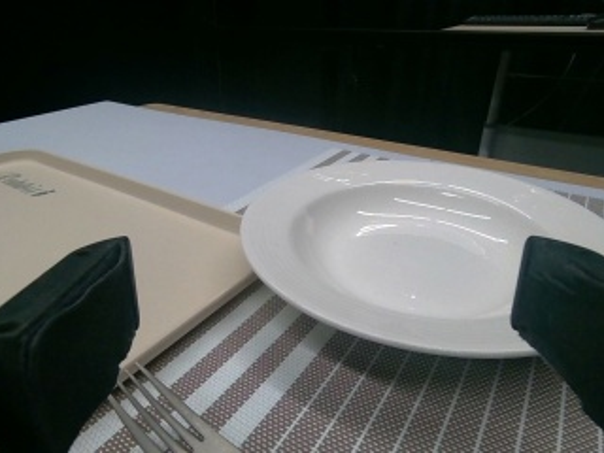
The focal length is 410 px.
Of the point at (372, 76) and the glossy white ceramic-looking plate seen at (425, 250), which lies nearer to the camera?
The glossy white ceramic-looking plate seen at (425, 250), I think.
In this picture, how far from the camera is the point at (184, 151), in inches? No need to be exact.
Roughly 19 inches.
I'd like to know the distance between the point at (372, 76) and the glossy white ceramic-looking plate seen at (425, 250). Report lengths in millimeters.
Somewhere around 1981 millimeters.
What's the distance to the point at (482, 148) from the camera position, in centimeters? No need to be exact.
It's roughly 163 centimeters from the lens.
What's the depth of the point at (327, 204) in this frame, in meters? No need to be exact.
Its depth is about 0.30 meters.
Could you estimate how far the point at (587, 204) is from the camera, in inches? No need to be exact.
Around 14 inches.
